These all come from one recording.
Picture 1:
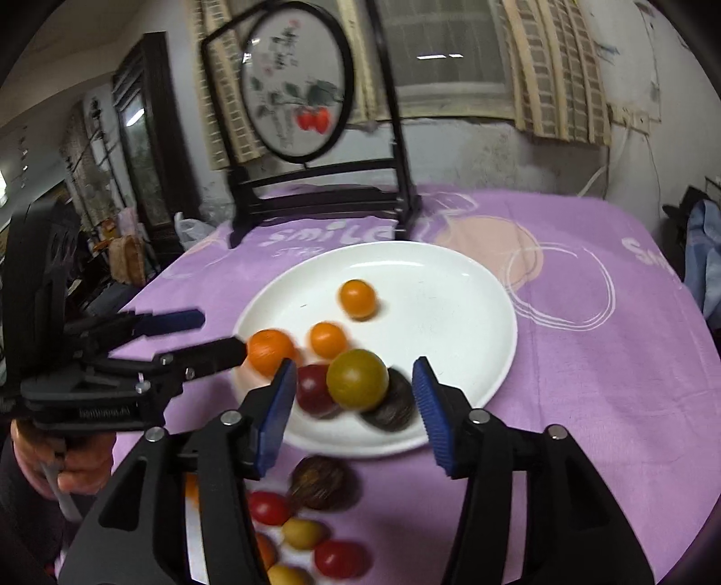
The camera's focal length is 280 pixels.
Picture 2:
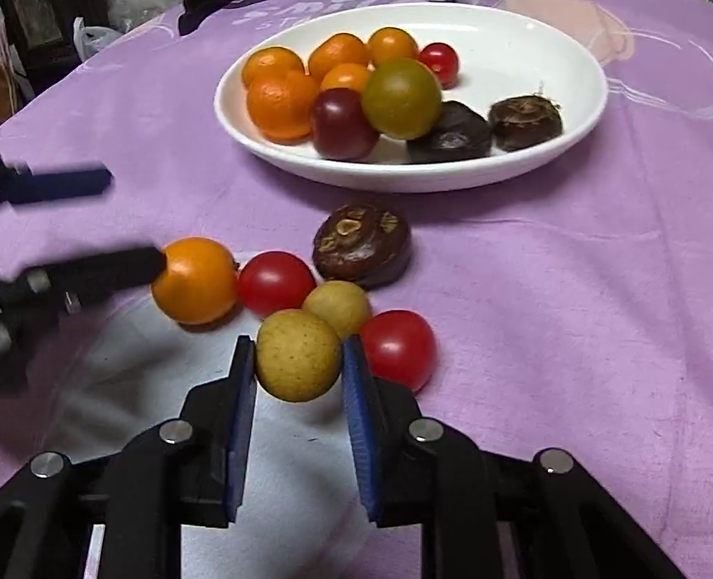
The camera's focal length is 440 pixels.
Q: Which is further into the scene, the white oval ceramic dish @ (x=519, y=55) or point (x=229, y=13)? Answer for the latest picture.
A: Measured from the camera, the farther of the white oval ceramic dish @ (x=519, y=55) and point (x=229, y=13) is point (x=229, y=13).
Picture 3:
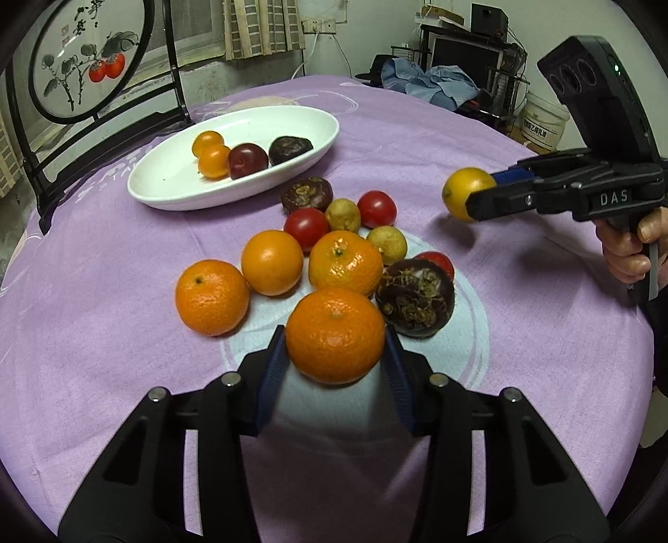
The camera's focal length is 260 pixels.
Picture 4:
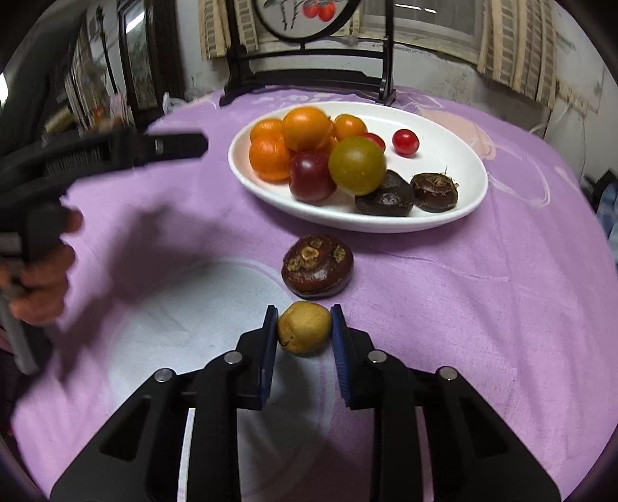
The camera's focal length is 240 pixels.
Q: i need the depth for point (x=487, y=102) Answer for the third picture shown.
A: The camera sees point (x=487, y=102) at a depth of 29.9 inches.
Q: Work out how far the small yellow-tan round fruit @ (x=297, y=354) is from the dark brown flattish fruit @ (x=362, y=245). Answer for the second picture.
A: The distance separating the small yellow-tan round fruit @ (x=297, y=354) and the dark brown flattish fruit @ (x=362, y=245) is roughly 2.7 inches.
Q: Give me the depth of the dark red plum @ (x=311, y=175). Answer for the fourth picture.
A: Relative to the camera, the dark red plum @ (x=311, y=175) sits at a depth of 6.1 inches.
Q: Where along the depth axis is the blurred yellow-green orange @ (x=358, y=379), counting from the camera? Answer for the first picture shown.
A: The image puts the blurred yellow-green orange @ (x=358, y=379) at a depth of 5.9 inches.
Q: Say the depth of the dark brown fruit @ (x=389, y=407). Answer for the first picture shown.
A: The range from the camera to the dark brown fruit @ (x=389, y=407) is 6.3 inches.
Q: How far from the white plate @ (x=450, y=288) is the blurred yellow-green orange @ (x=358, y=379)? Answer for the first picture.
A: The Euclidean distance from the blurred yellow-green orange @ (x=358, y=379) to the white plate @ (x=450, y=288) measures 6.3 inches.
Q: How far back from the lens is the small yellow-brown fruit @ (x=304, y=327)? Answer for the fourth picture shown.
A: The depth of the small yellow-brown fruit @ (x=304, y=327) is 4.1 inches.
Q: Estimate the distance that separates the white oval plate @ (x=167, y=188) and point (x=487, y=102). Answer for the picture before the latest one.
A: The direct distance between the white oval plate @ (x=167, y=188) and point (x=487, y=102) works out to 44.8 inches.
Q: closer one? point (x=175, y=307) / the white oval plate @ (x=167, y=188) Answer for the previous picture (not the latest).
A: Between point (x=175, y=307) and the white oval plate @ (x=167, y=188), the one closer to the camera is point (x=175, y=307).
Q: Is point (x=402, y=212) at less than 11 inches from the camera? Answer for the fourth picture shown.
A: Yep
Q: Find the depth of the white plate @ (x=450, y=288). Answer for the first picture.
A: The white plate @ (x=450, y=288) sits 10.6 inches from the camera.
